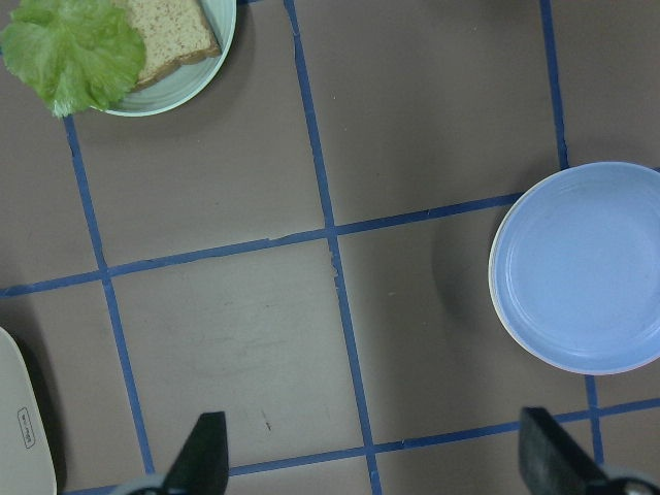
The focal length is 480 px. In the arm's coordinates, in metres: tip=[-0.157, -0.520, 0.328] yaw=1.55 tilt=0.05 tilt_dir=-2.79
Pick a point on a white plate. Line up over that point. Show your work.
White plate: pixel (184, 83)
Where the gripper would land: (353, 282)
Offset right in the image: about -0.164 m
Offset up in the image: about 0.204 m
Image right, in the arm's axes = (cos(yaw), sin(yaw)) = (cos(1.55), sin(1.55)) = (0.021, 1.000)
Image up, in the arm's axes = (-sin(yaw), cos(yaw)) = (-1.000, 0.021)
Move = offset right * image right + offset up * image up = -0.164 * (0.021, 1.000) + 0.204 * (-1.000, 0.021) = (-0.207, -0.160) m
Target = tip + move = (-0.157, -0.520) + (-0.207, -0.160) = (-0.364, -0.680) m
Distance to move = sqrt((-0.207)^2 + (-0.160)^2) = 0.262 m
Lined up to begin with (within 0.02 m)? 0.262 >= 0.02, so no
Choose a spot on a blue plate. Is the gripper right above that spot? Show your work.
Blue plate: pixel (573, 270)
Where the gripper would land: (353, 282)
Offset right in the image: about 0.223 m
Offset up in the image: about 0.010 m
Image right, in the arm's axes = (cos(yaw), sin(yaw)) = (cos(1.55), sin(1.55)) = (0.021, 1.000)
Image up, in the arm's axes = (-sin(yaw), cos(yaw)) = (-1.000, 0.021)
Move = offset right * image right + offset up * image up = 0.223 * (0.021, 1.000) + 0.010 * (-1.000, 0.021) = (-0.005, 0.223) m
Target = tip + move = (-0.157, -0.520) + (-0.005, 0.223) = (-0.162, -0.297) m
Distance to move = sqrt((-0.005)^2 + 0.223^2) = 0.223 m
Lined up (within 0.02 m)? 0.223 >= 0.02, so no
